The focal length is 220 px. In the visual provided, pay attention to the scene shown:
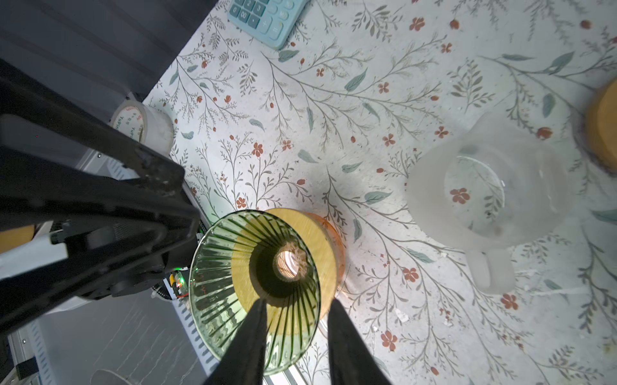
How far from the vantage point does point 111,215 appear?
68 mm

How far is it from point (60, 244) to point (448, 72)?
0.425m

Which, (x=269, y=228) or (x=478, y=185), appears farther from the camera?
(x=478, y=185)

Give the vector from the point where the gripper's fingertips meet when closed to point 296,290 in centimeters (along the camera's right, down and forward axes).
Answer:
(0.0, 3.1, 8.9)

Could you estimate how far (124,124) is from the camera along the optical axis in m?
0.375

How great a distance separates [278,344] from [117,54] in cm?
48.5

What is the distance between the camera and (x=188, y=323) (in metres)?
0.333

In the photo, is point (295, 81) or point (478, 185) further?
point (295, 81)

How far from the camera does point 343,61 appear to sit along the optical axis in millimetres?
288

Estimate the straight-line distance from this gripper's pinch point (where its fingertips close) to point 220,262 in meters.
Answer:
0.098

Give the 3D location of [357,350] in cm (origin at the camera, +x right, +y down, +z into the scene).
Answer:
(1.8, 4.6, 6.5)

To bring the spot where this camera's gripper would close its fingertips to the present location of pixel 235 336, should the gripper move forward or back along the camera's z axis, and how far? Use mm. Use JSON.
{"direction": "back", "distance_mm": 24}

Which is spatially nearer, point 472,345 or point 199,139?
point 472,345

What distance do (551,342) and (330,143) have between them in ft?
0.929

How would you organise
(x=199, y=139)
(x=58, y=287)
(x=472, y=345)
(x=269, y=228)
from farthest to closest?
(x=199, y=139), (x=472, y=345), (x=269, y=228), (x=58, y=287)

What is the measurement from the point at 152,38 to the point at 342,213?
434mm

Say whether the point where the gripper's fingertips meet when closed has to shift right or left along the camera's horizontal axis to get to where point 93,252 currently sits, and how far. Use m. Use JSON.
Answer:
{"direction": "left", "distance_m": 0.070}

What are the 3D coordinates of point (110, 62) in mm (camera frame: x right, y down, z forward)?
(-323, -202, 372)

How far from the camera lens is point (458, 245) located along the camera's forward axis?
20.2cm

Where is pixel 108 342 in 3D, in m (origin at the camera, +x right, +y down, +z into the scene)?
(-0.337, 0.259, 0.383)

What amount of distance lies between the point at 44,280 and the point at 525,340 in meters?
0.345

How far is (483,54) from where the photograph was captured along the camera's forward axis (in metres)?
0.237

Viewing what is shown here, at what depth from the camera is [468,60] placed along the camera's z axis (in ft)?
0.790

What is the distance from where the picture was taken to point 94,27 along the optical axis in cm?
32.8

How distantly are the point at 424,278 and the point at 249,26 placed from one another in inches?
15.59

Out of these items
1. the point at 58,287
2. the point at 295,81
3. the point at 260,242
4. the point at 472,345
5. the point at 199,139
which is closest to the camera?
the point at 58,287

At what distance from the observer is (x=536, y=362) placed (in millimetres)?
202
